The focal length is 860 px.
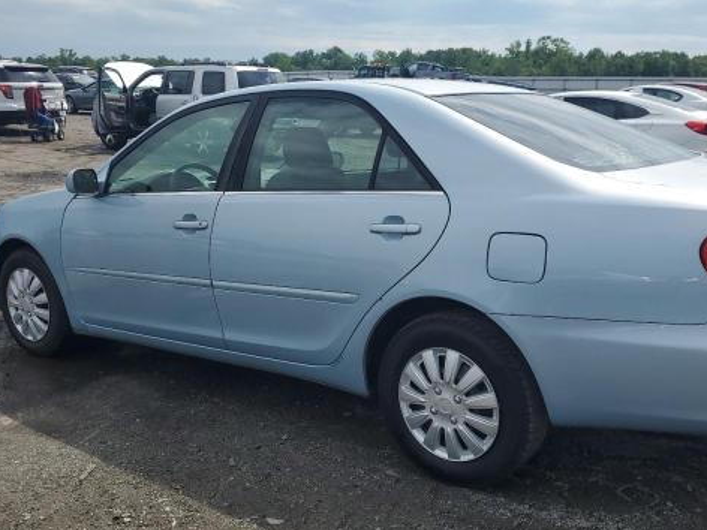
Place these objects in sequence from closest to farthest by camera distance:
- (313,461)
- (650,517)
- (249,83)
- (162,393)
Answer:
(650,517), (313,461), (162,393), (249,83)

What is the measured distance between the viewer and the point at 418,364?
352cm

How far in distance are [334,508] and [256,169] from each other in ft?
5.46

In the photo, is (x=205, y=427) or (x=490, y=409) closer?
(x=490, y=409)

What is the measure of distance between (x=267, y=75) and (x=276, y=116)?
1362cm

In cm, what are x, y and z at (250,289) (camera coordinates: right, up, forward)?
(-48, -12, 406)

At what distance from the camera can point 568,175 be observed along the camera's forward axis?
324 centimetres

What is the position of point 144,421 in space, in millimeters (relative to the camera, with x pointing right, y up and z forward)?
(-1051, -790, 4378)

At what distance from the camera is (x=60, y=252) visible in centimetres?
500

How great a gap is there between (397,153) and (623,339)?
1271mm

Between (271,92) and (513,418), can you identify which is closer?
(513,418)

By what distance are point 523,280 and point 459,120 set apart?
2.66ft

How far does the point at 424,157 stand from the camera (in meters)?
3.57

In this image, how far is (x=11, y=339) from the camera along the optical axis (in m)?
5.87

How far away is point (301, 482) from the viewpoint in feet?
12.1

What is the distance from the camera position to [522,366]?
10.7ft

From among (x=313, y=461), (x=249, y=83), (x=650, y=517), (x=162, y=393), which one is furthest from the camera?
(x=249, y=83)

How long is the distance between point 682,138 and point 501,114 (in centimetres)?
1029

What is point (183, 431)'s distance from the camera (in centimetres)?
423

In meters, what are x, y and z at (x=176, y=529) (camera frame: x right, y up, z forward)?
(-0.68, -1.02, 3.33)

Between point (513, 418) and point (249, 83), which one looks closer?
point (513, 418)

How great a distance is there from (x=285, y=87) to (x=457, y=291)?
61.1 inches

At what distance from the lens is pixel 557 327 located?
311 centimetres
